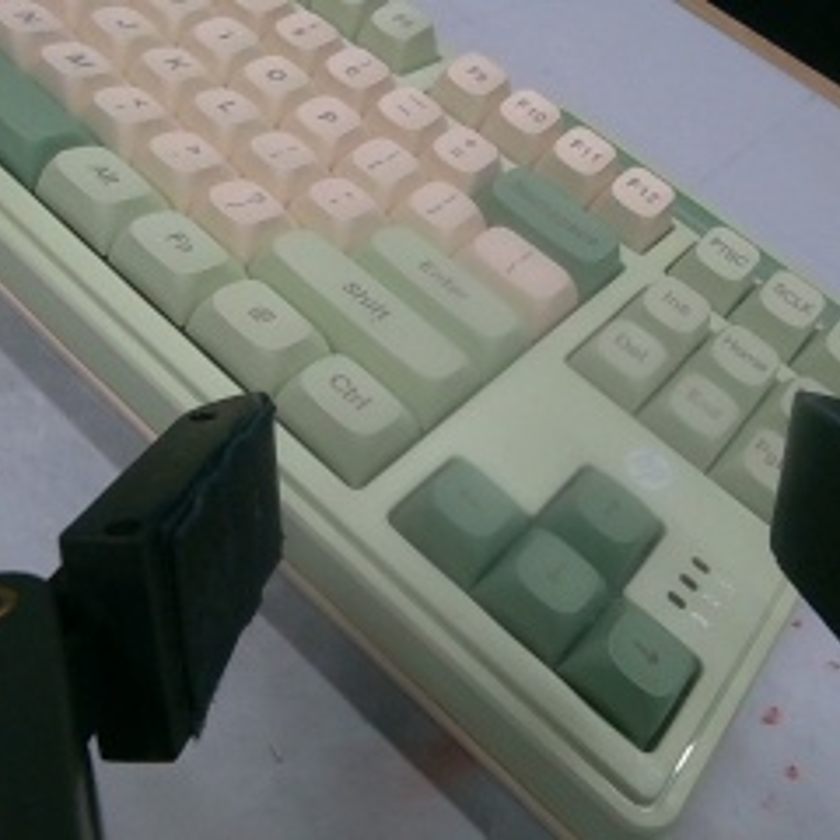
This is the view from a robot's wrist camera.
Query: Which is at a greater distance from the camera, the Ctrl key at (341,411) or the keyboard?
[A] the Ctrl key
[B] the keyboard
Result: [B]
Query: gripper aperture needed for the Ctrl key at (341,411) in centimetres? A rough figure will do.
Result: 2 cm
